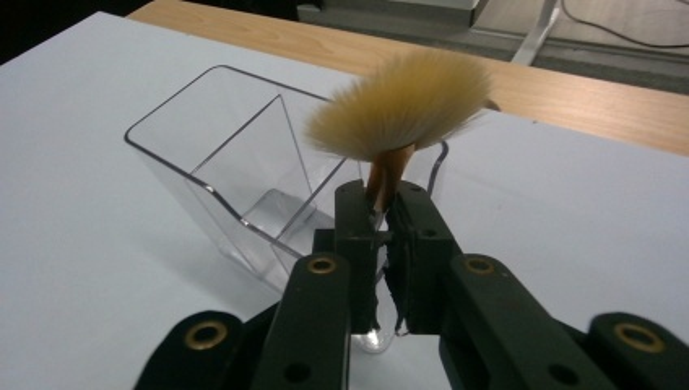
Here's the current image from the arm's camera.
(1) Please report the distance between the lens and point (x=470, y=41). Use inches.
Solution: 60.3 in
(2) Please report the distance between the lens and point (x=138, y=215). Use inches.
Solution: 10.3 in
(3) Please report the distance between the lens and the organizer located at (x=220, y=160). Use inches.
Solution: 5.9 in
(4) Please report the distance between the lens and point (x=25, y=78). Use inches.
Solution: 16.2 in
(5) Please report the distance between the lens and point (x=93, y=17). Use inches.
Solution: 19.5 in
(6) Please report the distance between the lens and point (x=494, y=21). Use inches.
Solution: 63.0 in
